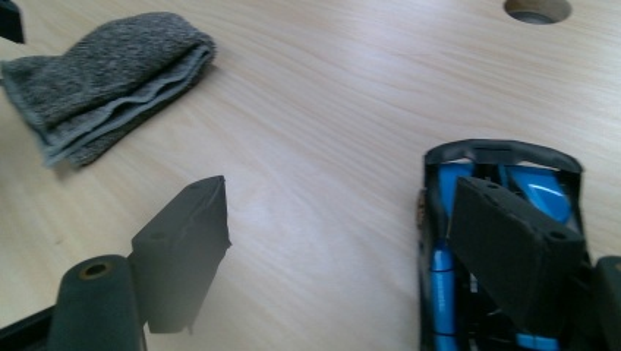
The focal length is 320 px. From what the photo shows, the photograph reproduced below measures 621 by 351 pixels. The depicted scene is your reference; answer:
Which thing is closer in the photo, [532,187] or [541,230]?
[541,230]

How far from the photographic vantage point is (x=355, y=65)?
0.250 meters

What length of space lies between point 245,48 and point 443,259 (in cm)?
23.9

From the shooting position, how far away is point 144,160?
0.724 ft

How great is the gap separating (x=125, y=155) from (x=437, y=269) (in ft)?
0.701

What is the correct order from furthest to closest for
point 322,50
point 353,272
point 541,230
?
1. point 322,50
2. point 353,272
3. point 541,230

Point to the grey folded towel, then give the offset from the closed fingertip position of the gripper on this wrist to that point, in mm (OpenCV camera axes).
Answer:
(103, 72), offset (-158, -81, 115)

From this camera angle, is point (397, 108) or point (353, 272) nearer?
point (353, 272)

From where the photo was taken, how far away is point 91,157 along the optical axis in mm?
222

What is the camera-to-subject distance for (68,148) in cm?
21.5

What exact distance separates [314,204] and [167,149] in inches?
4.51

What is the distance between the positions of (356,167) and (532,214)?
0.127 meters

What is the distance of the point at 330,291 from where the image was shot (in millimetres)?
157

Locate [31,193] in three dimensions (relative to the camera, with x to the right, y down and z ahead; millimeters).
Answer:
(-191, 13, 216)

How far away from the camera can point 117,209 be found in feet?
0.657

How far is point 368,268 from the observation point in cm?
16.1

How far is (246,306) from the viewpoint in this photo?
0.158m

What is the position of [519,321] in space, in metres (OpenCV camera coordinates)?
(0.046, 0.032, 0.069)
